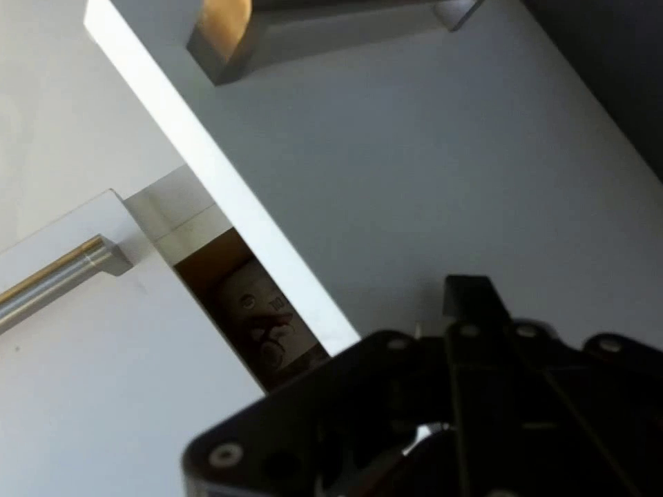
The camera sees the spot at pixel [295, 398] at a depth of 0.100 m.
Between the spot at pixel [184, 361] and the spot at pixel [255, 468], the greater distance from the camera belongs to the spot at pixel [184, 361].
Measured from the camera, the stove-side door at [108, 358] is 0.282 m away.
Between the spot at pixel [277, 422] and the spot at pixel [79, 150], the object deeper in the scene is the spot at pixel [79, 150].
